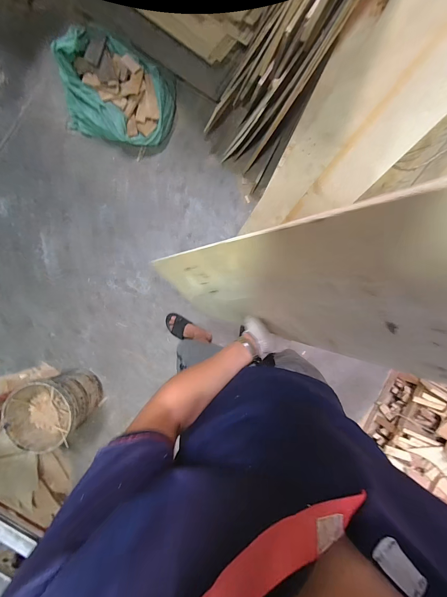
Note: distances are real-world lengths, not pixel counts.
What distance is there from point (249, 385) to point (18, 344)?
1434mm

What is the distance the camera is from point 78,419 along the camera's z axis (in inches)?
44.46

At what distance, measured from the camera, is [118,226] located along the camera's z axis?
1.39 meters

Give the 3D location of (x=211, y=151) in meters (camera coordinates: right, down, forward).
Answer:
(-0.063, -0.778, 1.400)

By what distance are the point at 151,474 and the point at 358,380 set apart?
1.30 m

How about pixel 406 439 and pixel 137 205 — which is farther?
pixel 137 205

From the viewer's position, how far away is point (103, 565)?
7.07 inches

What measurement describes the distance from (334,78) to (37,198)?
4.572ft

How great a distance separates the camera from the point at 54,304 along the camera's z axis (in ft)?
4.46

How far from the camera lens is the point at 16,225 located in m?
1.31

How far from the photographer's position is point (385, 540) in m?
0.17

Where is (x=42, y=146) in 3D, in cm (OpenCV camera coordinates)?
(-92.0, -77.0, 133.6)

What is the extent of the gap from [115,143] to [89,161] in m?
0.16

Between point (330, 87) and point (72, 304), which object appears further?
point (72, 304)

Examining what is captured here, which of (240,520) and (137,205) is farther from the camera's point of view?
(137,205)

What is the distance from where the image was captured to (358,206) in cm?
22.6

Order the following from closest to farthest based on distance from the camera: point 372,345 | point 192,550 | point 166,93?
1. point 192,550
2. point 372,345
3. point 166,93

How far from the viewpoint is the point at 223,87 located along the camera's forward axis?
3.866 ft

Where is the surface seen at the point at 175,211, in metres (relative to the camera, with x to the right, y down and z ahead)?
(-0.255, -0.457, 1.385)

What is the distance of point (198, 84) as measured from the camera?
1.28 meters

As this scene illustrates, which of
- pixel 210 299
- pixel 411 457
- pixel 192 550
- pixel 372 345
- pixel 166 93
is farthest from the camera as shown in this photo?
pixel 166 93

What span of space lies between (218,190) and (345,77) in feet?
2.38

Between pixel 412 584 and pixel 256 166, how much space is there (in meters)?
1.46
